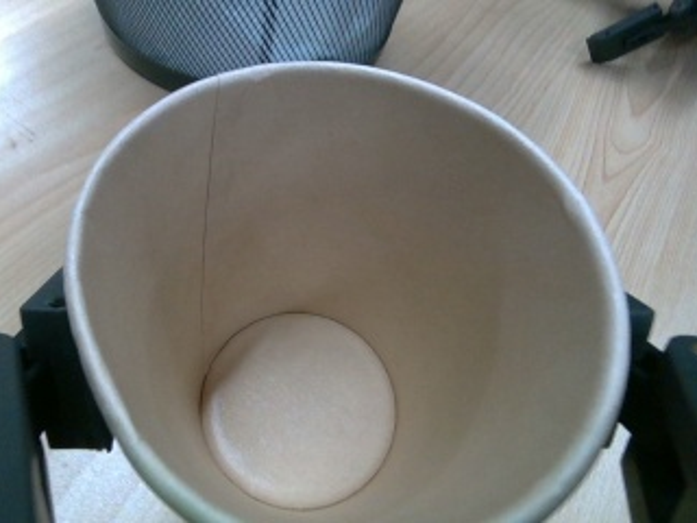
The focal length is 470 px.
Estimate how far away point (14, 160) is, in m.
0.239
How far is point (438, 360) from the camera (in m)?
0.116
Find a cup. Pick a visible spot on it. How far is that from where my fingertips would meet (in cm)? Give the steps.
Where the fingertips would meet: pixel (325, 270), depth: about 11.2 cm
Cup: pixel (345, 317), depth: about 16.2 cm
Forward = object depth - fingertip depth = 16.2 - 11.2 = 5.0 cm
Right of the fingertips: about 1.1 cm
Down from the fingertips: about 1.7 cm
Straight-line distance = sqrt(forward^2 + right^2 + down^2) = sqrt(5.0^2 + 1.1^2 + 1.7^2) = 5.4 cm
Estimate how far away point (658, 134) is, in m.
0.296
